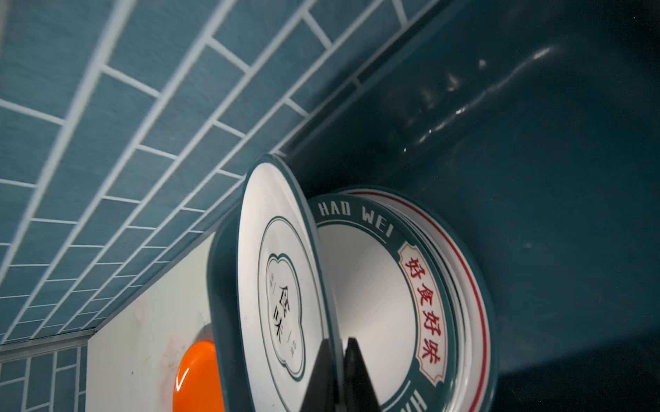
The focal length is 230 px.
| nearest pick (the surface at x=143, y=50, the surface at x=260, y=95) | The surface at x=143, y=50. |
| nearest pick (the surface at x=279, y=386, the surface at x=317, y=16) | The surface at x=279, y=386. |
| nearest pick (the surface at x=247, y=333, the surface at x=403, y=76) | The surface at x=403, y=76. |
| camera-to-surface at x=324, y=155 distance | 19 centimeters. |
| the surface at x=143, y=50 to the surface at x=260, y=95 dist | 9 centimeters. |
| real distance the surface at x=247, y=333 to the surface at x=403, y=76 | 22 centimeters. |
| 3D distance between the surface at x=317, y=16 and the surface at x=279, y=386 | 26 centimeters. |
